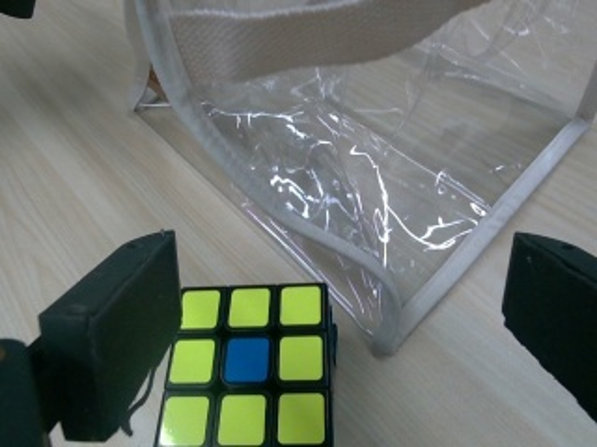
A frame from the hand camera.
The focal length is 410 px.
Input: depth of the surface at (56, 254)
Give it in inches.
Output: 9.4 in
Input: Calculate the distance from the surface at (51, 364) to the surface at (56, 254). Give it in inches.
Output: 8.1 in
Input: Which one is farther, camera-wise: the surface at (428, 371) or the surface at (263, 53)?
Output: the surface at (428, 371)
Input: Report the depth value at the surface at (23, 40). Give it in inches.
Output: 14.7 in
Input: Could you check if the surface at (411, 116) is closer to the camera than 5 in?
Output: no
